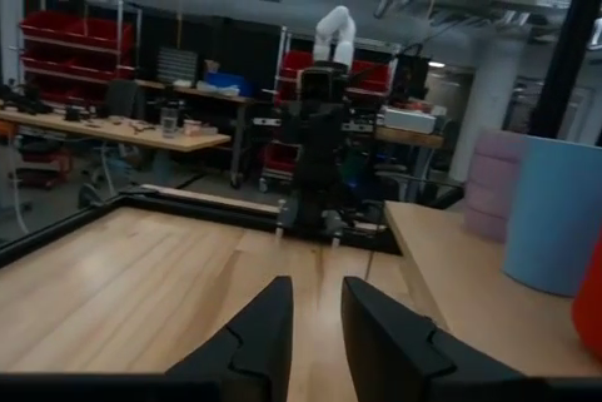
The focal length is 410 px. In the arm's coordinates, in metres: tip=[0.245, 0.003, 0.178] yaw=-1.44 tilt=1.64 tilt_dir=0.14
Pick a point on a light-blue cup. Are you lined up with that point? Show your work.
Light-blue cup: at (572, 173)
Where the gripper would land if it went straight down: below the image
Offset right in the image: about 0.165 m
Offset up in the image: about 0.154 m
Image right, in the arm's axes = (cos(yaw), sin(yaw)) = (cos(-1.44), sin(-1.44)) = (0.130, -0.991)
Image up, in the arm's axes = (-sin(yaw), cos(yaw)) = (0.991, 0.130)
Move = offset right * image right + offset up * image up = 0.165 * (0.130, -0.991) + 0.154 * (0.991, 0.130) = (0.174, -0.143) m
New position = tip + move = (0.245, 0.003) + (0.174, -0.143) = (0.419, -0.140) m
Distance to move = sqrt(0.174^2 + (-0.143)^2) = 0.225 m
Lined up (within 0.02 m)? 0.225 >= 0.02, so no
